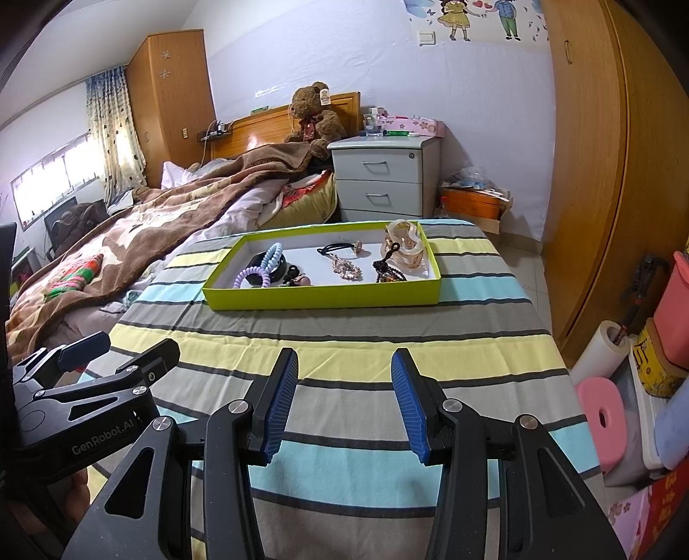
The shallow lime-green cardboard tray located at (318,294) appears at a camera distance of 27.8 centimetres.
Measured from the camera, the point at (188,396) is 21.0 centimetres away.
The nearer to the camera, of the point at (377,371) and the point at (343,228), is the point at (377,371).
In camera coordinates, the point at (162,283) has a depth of 39.0 centimetres.
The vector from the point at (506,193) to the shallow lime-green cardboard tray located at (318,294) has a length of 132.7 centimetres.
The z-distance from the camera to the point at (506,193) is 112.9 centimetres.
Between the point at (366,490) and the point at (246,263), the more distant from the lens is the point at (246,263).
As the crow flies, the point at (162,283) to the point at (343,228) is 32.9 centimetres.
